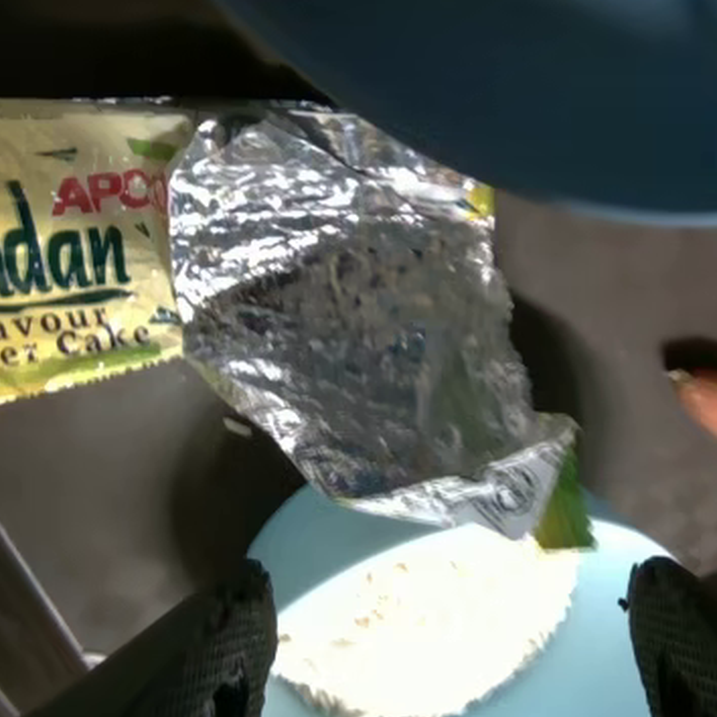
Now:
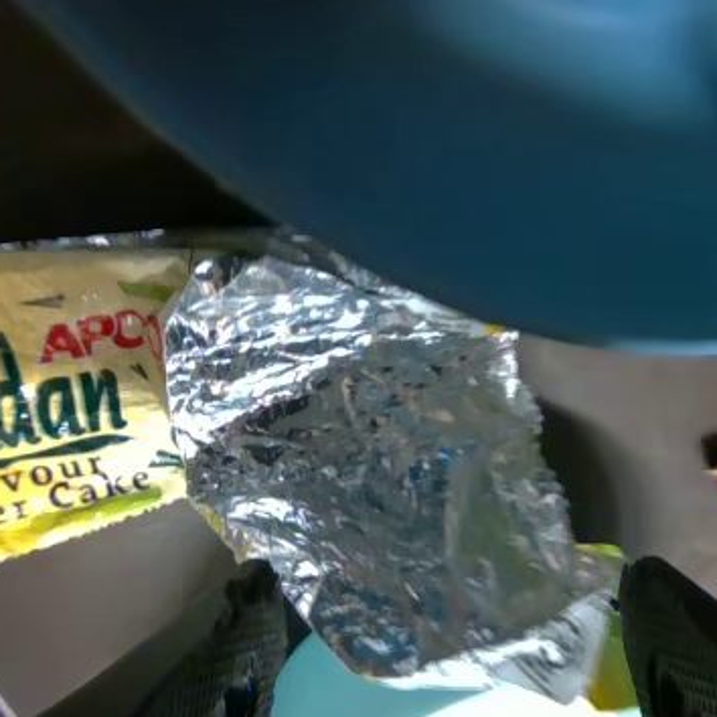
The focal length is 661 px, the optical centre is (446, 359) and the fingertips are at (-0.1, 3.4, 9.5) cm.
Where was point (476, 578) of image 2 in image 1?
[444, 439]
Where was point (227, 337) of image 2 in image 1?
[226, 207]
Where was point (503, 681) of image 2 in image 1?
[461, 519]
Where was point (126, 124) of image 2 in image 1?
out of view
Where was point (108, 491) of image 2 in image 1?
[111, 342]
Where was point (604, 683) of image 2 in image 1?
[549, 524]
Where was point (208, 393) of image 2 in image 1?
[206, 260]
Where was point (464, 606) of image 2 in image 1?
[432, 461]
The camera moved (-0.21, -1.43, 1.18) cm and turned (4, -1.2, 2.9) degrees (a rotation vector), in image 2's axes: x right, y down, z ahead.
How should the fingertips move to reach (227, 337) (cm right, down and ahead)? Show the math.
Same point in image 1: (226, 207)
Lens distortion: small
Corrected for the turn = (226, 207) rotated by (-4, 1.2, -2.9) degrees = (238, 266)
Shift in y = 266 − 337 = -71 px
Pixels from centre = 266 − 359 = -93 px
Depth = (focal length × move down − pixels from centre × move ahead) ÷ shift = (661 × (-1.43) − (-93) × 1.18) ÷ (-71) = (-945.23 − (-109.74)) ÷ (-71) = -835.49 ÷ (-71) = 11.8 cm
Right of the camera = (x − centre x) × depth ÷ focal length = (227 − 446) × 11.8 ÷ 661 = -3.9 cm
Down from the camera = (y − centre y) × depth ÷ focal length = (337 − 359) × 11.8 ÷ 661 = -0.4 cm
From the fingertips = (right, down, depth) − fingertips = (-3.9, -0.4, 11.8) − (-0.1, 3.4, 9.5) = (-3.8, -3.8, 2.3) cm
If I closed now, would that point be between the fingertips? no
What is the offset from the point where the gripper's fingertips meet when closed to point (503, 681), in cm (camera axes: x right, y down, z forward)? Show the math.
Same point in image 1: (461, 519)
Lens distortion: small
Corrected for the turn = (461, 519) rotated by (-4, 1.2, -2.9) degrees = (485, 568)
Shift in y = 568 − 681 = -113 px
Pixels from centre = 568 − 359 = 209 px
Depth = (focal length × move down − pixels from centre × move ahead) ÷ shift = (661 × (-1.43) − 209 × 1.18) ÷ (-113) = (-945.23 − 246.62) ÷ (-113) = -1191.85 ÷ (-113) = 10.5 cm
Right of the camera = (x − centre x) × depth ÷ focal length = (503 − 446) × 10.5 ÷ 661 = 0.9 cm
Down from the camera = (y − centre y) × depth ÷ focal length = (681 − 359) × 10.5 ÷ 661 = 5.1 cm
From the fingertips = (right, down, depth) − fingertips = (0.9, 5.1, 10.5) − (-0.1, 3.4, 9.5) = (1.0, 1.7, 1.0) cm
If I closed now, would that point be between the fingertips? no
